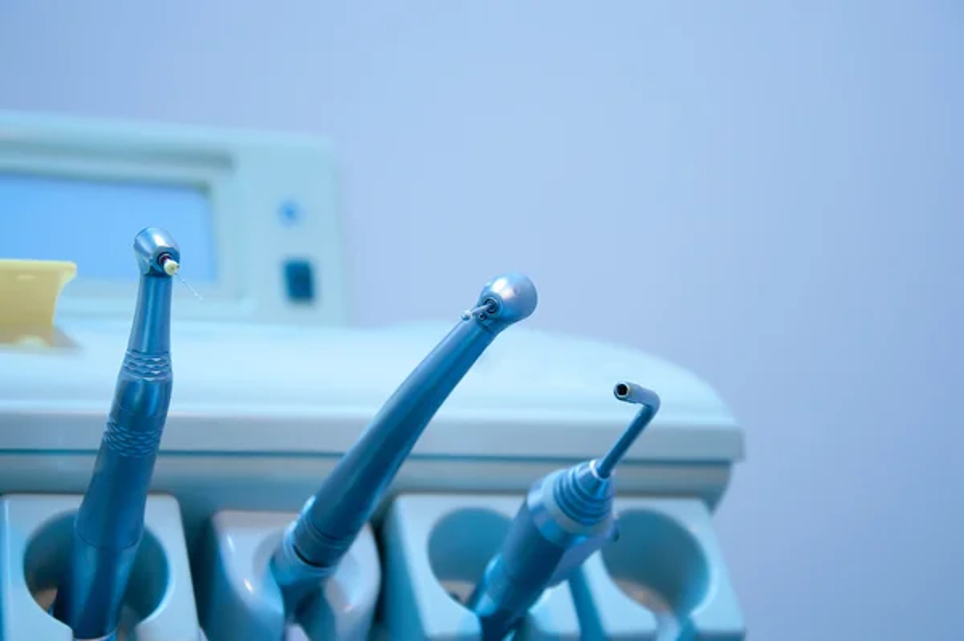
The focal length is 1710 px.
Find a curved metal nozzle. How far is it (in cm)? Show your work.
Pixel: (633, 428)
Endpoints: (606, 477), (645, 387)
Span in pixels = √((645 - 606)² + (477 - 387)²) = 98 px
Physical span ≈ 2.7 cm
Distance = focal length · physical span / span in pixels = 1710 · 2.7 / 98 = 47.1 cm
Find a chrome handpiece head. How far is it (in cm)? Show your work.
Pixel: (505, 301)
Endpoints: (465, 318), (534, 285)
Span in pixels = √((534 - 465)² + (318 - 285)²) = 76 px
Physical span ≈ 2.1 cm
Distance = focal length · physical span / span in pixels = 1710 · 2.1 / 76 = 47.2 cm
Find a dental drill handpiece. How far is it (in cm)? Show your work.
Pixel: (391, 444)
Endpoints: (281, 592), (519, 277)
Span in pixels = √((519 - 281)² + (592 - 277)²) = 395 px
Physical span ≈ 11.2 cm
Distance = focal length · physical span / span in pixels = 1710 · 11.2 / 395 = 48.5 cm
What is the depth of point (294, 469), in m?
0.53
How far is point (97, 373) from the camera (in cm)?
52.2
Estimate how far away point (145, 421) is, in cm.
45.7
